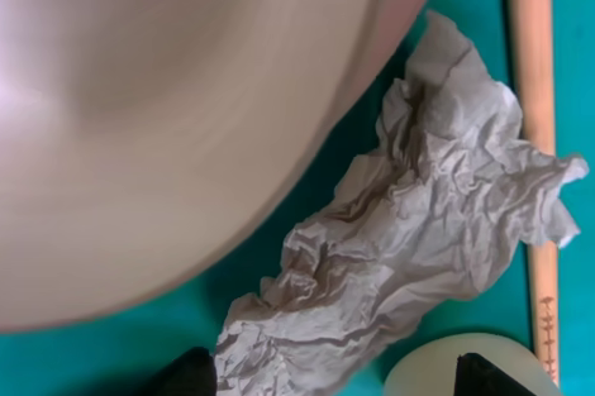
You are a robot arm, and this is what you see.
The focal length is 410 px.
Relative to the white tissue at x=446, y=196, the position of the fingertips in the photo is lower.
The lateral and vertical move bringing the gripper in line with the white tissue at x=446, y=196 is 2.5 cm right and 3.8 cm up.
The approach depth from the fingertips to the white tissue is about 1.2 cm.
